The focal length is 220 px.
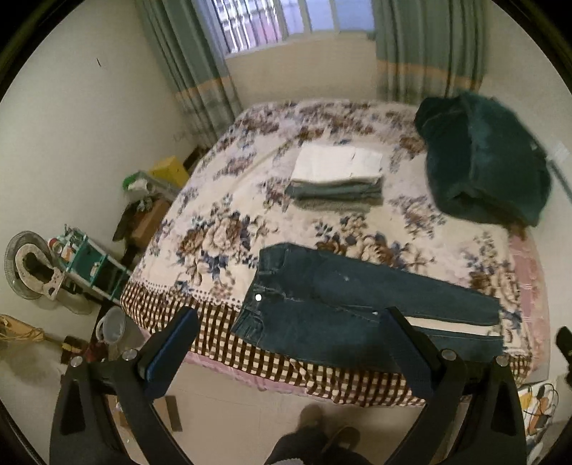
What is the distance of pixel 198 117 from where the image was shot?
1877 millimetres

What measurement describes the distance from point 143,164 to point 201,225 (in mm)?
1306

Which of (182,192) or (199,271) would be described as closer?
(199,271)

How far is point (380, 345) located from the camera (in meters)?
0.486

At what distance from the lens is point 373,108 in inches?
47.87

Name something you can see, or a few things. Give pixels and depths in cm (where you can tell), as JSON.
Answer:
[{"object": "dark blue denim pants", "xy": [322, 305], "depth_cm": 57.7}, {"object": "floral-patterned bedspread", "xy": [221, 229], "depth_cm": 83.9}, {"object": "dark green plush blanket", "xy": [484, 157]}]

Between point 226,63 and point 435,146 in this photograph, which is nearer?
point 435,146

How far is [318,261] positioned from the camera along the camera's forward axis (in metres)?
0.668

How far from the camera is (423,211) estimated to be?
71.4 cm

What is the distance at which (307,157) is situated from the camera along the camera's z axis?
746 millimetres

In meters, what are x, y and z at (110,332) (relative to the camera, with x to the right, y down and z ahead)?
(-1.096, 0.605, 0.917)

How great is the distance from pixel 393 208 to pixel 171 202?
1627 mm

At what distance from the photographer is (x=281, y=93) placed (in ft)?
5.521

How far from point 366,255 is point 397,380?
1.310 ft

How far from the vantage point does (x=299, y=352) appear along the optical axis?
507 mm

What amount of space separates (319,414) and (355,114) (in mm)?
1670

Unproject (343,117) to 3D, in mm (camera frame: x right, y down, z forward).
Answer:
(352, -714, 1187)

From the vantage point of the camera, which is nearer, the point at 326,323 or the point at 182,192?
the point at 326,323
